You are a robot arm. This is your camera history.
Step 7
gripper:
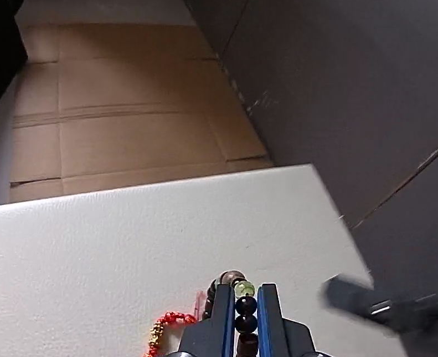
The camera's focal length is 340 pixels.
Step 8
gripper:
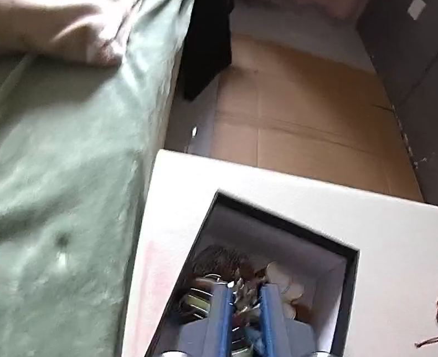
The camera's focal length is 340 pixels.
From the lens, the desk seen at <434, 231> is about twelve inches away.
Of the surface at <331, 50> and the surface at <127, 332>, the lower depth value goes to the surface at <127, 332>.
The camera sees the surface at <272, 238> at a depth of nine inches.
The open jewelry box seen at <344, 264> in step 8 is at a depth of nine inches.
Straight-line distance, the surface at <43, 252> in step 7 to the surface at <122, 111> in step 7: thirty inches.
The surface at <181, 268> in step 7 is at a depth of nine inches.
